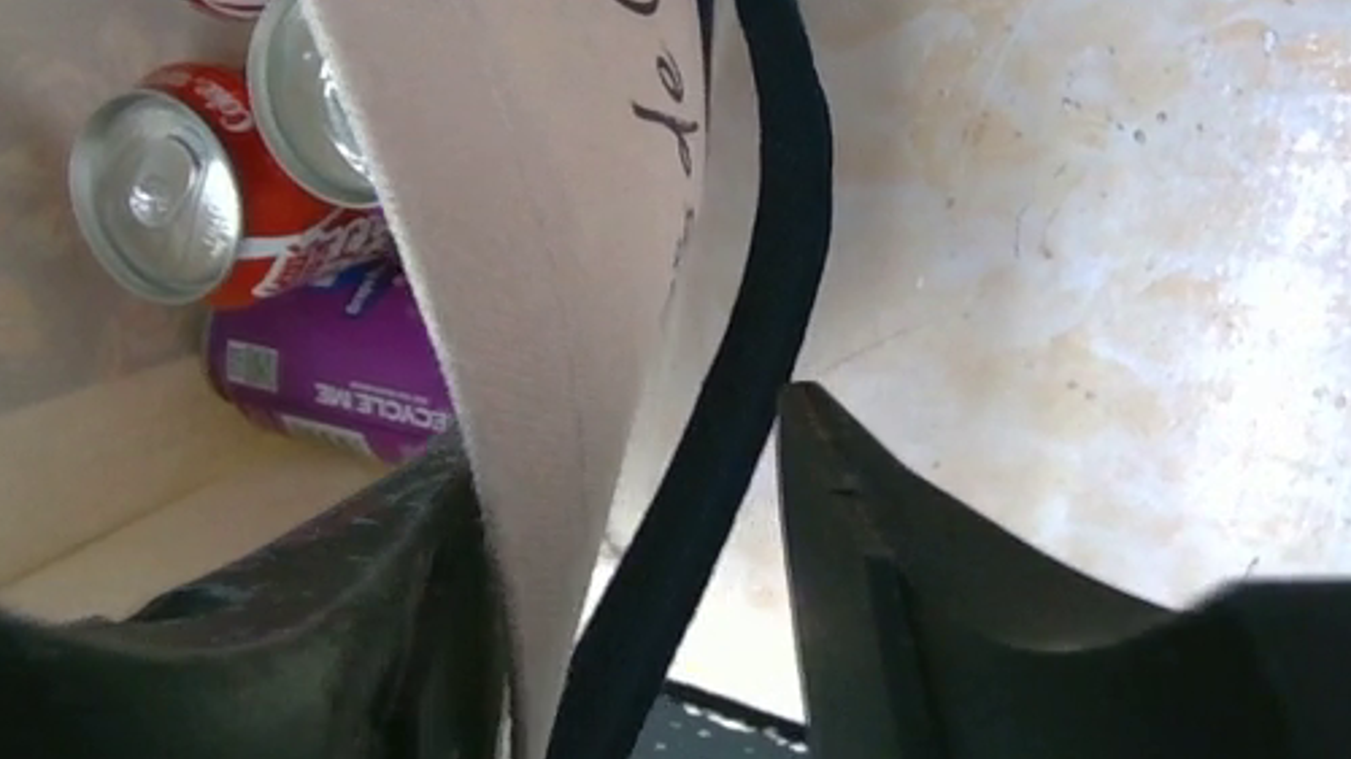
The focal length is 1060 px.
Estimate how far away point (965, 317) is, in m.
0.313
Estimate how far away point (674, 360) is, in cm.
34.8
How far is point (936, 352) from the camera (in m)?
0.318
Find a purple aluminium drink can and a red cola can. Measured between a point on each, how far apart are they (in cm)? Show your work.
Purple aluminium drink can: pixel (336, 363), depth ≈ 29.7 cm
Red cola can: pixel (190, 214), depth ≈ 25.7 cm
Difference in the image plane ≈ 4.6 cm
Depth difference = 29.7 - 25.7 = 4.0 cm
Distance = √(difference in the image plane² + depth difference²) = √(4.6² + 4.0²) = 6.1 cm
